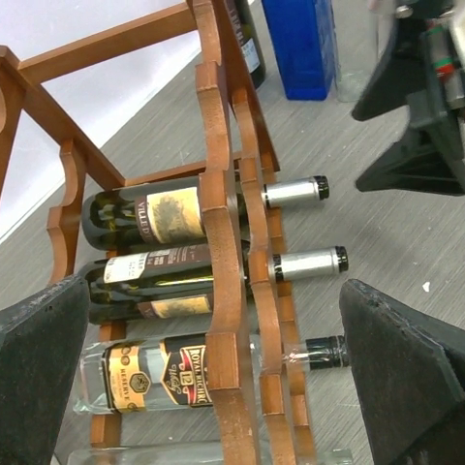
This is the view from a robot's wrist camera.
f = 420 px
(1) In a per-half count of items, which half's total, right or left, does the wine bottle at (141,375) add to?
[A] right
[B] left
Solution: B
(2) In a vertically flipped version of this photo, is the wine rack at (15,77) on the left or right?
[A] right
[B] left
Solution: B
